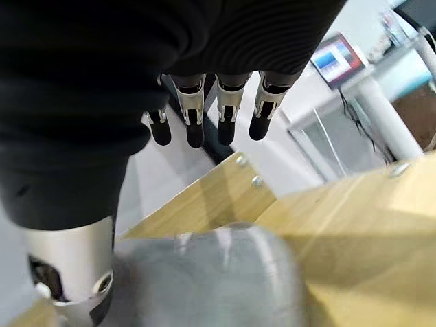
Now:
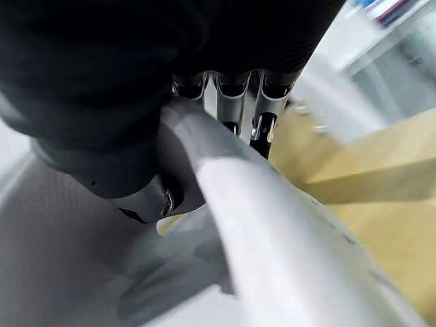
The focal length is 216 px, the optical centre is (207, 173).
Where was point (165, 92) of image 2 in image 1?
on the gripper
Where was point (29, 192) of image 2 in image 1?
out of view
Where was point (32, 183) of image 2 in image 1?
out of view
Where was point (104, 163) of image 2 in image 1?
on the gripper
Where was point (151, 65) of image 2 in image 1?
on the gripper
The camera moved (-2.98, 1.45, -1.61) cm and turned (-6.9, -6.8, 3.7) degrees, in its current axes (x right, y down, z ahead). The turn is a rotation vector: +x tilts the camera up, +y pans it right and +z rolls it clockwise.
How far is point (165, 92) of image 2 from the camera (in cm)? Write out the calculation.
In image 1: it moves with the camera, so can't triangulate
Estimated depth: about 6.4 cm
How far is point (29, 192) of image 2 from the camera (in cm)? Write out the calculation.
In image 1: out of view, so can't triangulate
Estimated depth: about 8.6 cm
